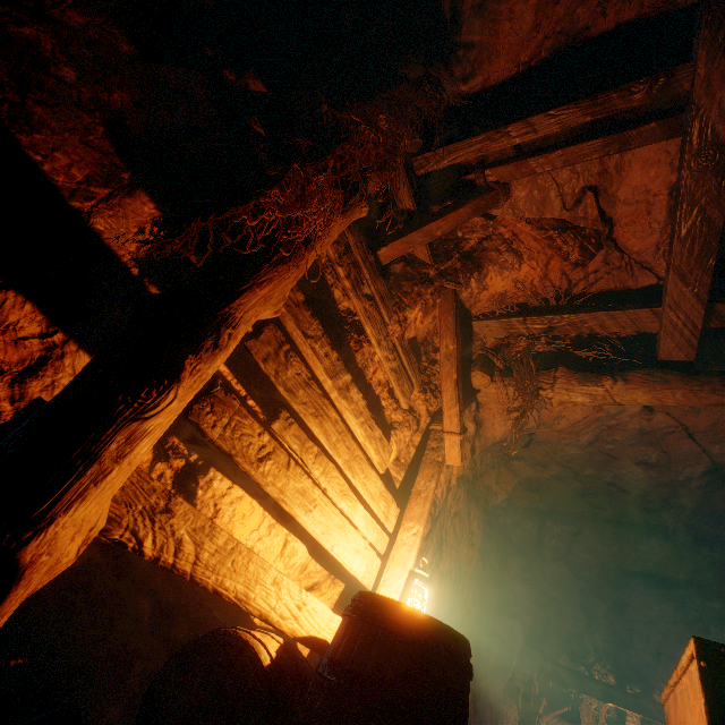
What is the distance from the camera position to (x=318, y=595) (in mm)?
3324

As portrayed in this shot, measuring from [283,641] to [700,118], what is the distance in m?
4.00

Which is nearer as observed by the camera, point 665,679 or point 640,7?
point 640,7

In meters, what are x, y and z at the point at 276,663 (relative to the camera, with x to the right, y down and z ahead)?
(-0.40, 1.41, 1.70)

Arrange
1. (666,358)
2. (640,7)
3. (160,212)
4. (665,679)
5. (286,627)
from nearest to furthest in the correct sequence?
(160,212) → (286,627) → (640,7) → (666,358) → (665,679)

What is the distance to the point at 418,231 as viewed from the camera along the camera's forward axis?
319cm

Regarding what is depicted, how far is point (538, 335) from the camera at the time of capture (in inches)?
156

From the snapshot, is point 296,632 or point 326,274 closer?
point 296,632

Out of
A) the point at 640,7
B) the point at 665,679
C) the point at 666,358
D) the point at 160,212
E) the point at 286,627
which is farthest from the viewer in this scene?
the point at 665,679

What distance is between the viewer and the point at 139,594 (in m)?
2.02

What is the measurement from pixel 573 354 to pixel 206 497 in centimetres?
386

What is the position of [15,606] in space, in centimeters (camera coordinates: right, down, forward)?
(-93, 65, 97)

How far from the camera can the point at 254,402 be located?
2475 mm

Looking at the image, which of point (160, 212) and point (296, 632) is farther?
point (296, 632)

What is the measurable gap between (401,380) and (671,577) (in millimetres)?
7663

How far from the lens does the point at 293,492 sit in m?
2.25

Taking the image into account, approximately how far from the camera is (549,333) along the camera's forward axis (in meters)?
3.94

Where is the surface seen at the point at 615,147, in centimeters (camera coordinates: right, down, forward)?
(190, -161, 272)

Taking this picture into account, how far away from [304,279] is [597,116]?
2.35 m

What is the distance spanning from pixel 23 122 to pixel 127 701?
281cm

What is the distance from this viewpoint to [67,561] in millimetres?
1086

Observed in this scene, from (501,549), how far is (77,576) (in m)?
8.56

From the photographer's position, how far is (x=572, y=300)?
394 cm
